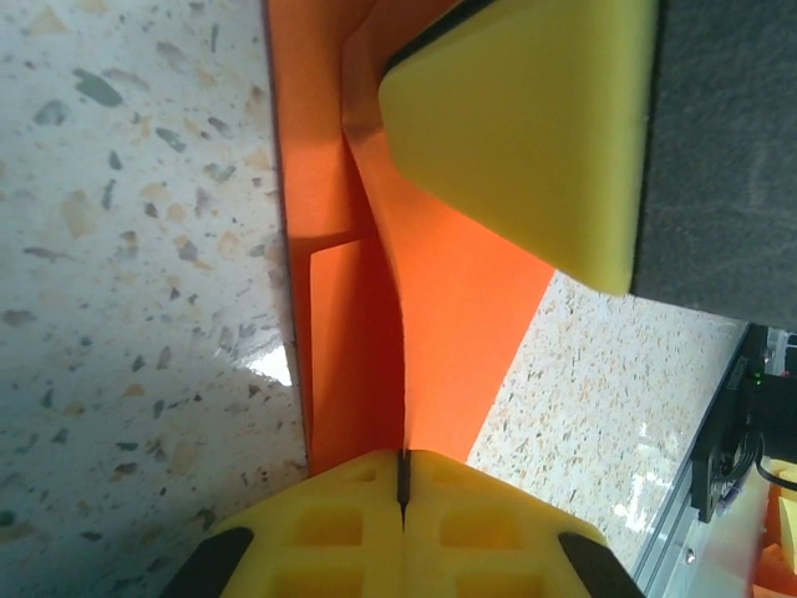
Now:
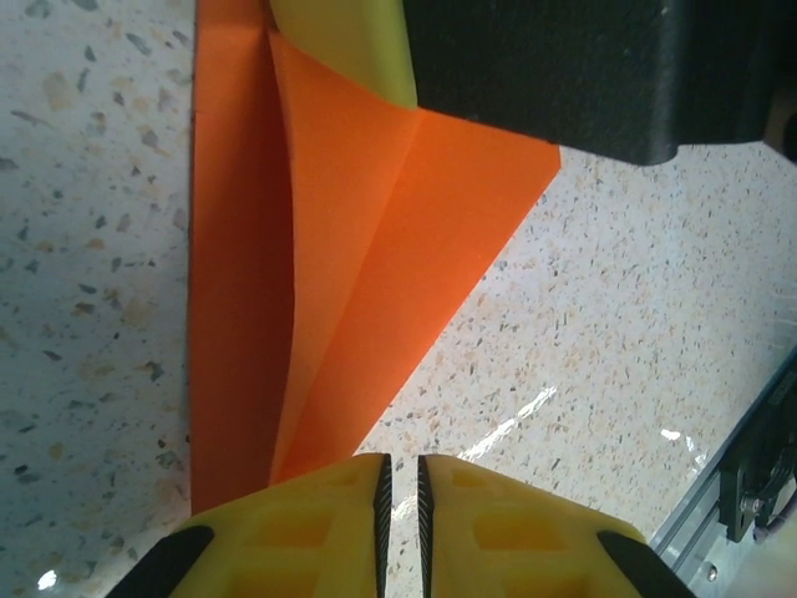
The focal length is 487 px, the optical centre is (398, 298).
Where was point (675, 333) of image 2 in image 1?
[661, 343]
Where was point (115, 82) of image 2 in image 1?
[146, 191]
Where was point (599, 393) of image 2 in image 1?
[605, 417]
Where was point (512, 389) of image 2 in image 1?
[538, 435]
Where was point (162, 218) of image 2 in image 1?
[207, 342]
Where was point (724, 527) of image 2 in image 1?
[696, 511]
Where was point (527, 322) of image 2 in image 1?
[549, 365]
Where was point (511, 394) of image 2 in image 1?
[537, 440]
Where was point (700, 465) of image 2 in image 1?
[679, 460]
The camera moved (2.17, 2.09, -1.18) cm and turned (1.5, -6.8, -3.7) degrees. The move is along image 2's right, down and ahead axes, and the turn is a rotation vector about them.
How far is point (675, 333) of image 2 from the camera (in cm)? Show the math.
In image 1: (661, 343)
Lens distortion: small
With the camera's turn undone = (661, 343) rotated by (-1.5, 6.8, 3.7) degrees = (738, 380)
Parallax in x = 738 − 675 = 63 px
Pixels from centre = 738 − 398 = 340 px
Depth = (focal length × move right − pixels from centre × move ahead) / parallax = (487 × 2.17 − 340 × (-1.18)) / 63 = (1056.79 − (-401.2)) / 63 = 1457.99 / 63 = 23.1 cm
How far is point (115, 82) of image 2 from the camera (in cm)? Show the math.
In image 1: (146, 191)
Lens distortion: small
With the camera's turn undone = (146, 191) rotated by (-1.5, 6.8, 3.7) degrees = (223, 196)
Parallax in y = 196 − 82 = 114 px
Pixels from centre = 196 − 298 = -102 px
Depth = (focal length × move down − pixels from centre × move ahead) / parallax = (487 × 2.09 − (-102) × (-1.18)) / 114 = (1017.83 − 120.36) / 114 = 897.47 / 114 = 7.9 cm
